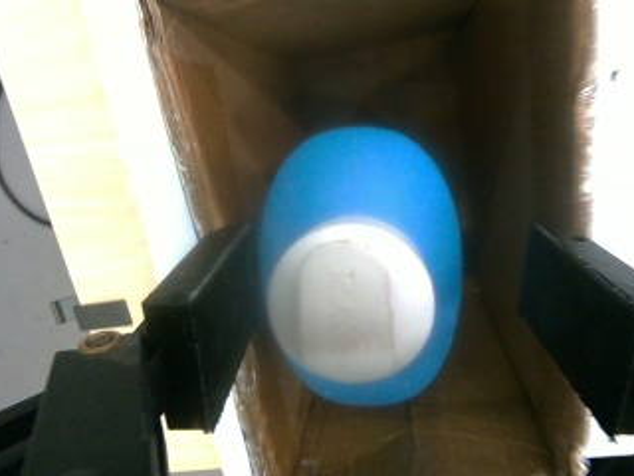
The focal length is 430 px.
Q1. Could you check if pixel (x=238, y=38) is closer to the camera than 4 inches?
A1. no

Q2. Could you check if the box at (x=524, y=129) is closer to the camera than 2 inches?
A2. no

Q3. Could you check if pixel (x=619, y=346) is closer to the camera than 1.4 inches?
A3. no

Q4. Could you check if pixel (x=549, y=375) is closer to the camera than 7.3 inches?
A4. yes

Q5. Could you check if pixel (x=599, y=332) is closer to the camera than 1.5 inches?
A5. no

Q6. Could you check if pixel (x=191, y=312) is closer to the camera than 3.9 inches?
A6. yes

